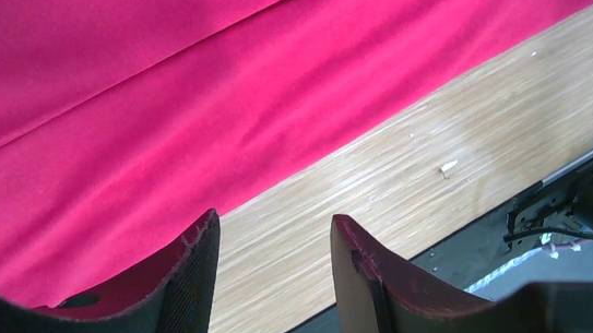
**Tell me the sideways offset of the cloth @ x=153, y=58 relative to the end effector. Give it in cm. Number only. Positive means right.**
-5.8

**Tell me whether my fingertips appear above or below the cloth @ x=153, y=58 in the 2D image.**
below

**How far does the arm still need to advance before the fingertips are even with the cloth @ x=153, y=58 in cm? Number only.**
8.4

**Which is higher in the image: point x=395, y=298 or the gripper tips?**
the gripper tips

